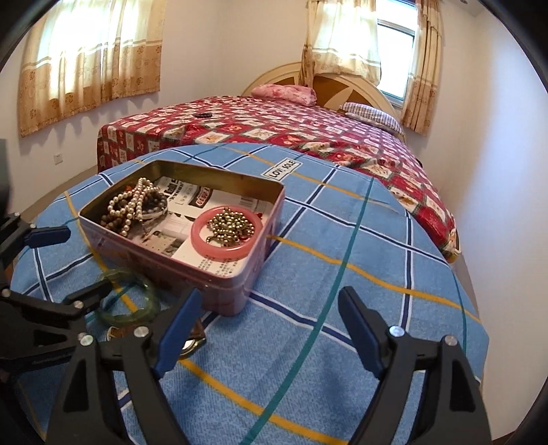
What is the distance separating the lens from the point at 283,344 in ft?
0.465

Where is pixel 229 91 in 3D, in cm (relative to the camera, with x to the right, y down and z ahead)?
(-50.7, -190.8, 231.6)

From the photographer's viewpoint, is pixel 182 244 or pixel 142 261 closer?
pixel 142 261

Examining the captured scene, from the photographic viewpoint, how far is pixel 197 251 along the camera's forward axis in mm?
206

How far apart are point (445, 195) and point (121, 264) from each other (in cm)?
263.8

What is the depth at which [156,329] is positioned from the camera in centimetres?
7.0

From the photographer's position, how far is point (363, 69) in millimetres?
1517

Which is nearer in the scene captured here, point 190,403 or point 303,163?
point 190,403

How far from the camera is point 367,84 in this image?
5.252ft

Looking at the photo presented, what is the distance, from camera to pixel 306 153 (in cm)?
48.4

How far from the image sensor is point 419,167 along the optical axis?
0.840 metres

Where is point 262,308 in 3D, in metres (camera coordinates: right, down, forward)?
(-0.004, 0.063, 0.168)

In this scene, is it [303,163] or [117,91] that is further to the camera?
[117,91]

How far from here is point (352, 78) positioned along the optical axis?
64.42 inches

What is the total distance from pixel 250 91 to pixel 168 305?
9.076ft

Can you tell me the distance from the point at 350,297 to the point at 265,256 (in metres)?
0.119

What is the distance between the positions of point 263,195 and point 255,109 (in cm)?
109.6

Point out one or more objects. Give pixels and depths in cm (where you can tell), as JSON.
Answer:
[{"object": "red patterned quilt", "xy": [274, 127], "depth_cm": 65.0}, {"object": "open pink tin", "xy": [233, 288], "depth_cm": 13.5}, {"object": "pearl necklace", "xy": [127, 205]}, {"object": "brown-strapped watch", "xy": [192, 342]}, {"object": "green bangle", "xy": [137, 308]}, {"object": "pink bangle", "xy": [206, 246]}]
